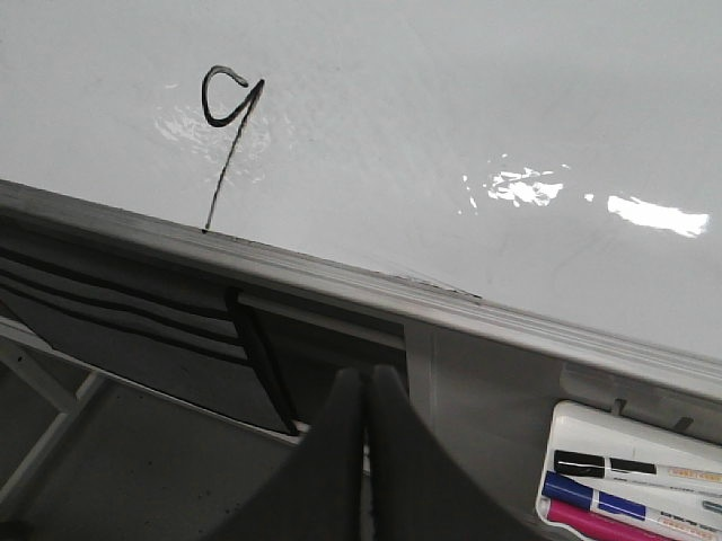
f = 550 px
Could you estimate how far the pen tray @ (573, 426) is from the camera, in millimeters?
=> It's roughly 389 mm from the lens.
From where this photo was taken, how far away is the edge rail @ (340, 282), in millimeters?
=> 312 mm.
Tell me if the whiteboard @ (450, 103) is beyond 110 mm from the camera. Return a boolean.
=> True
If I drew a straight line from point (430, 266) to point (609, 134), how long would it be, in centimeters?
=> Around 10.6 cm.
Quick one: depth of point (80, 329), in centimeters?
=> The depth is 65.3 cm.
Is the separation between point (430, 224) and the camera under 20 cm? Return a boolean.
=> False
